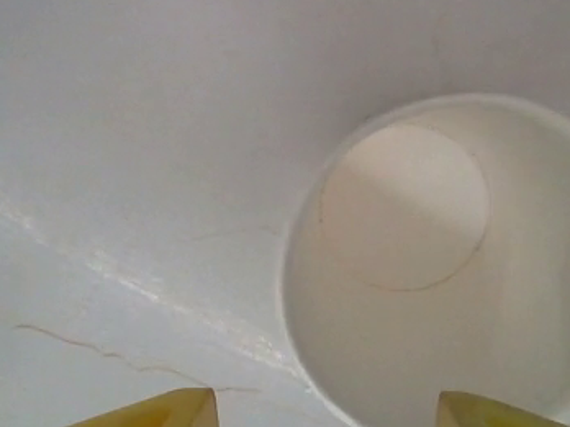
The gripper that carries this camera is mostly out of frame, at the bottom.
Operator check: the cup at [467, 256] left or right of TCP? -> Right
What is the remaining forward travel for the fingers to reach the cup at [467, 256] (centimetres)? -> 13.7 centimetres
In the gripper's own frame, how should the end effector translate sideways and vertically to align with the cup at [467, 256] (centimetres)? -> Right by 5.2 centimetres and down by 5.8 centimetres
